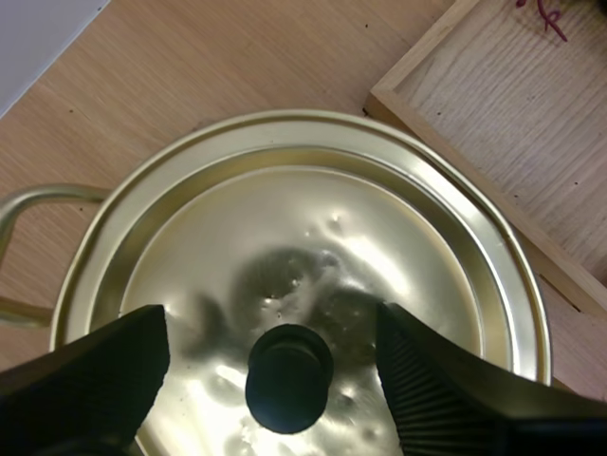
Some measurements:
Seen from the camera, the black knob at (x=289, y=377) lies at a depth of 0.10 metres.
The point at (x=285, y=234) lies at roughly 0.13 metres from the camera.
The distance from the camera to the point at (x=254, y=87) is 0.20 metres.
From the camera's viewpoint, the farther of the point at (x=395, y=206) and the point at (x=116, y=45) is the point at (x=116, y=45).
Measured point to point, the black knob at (x=289, y=377) and the point at (x=395, y=206) are 0.07 metres apart.
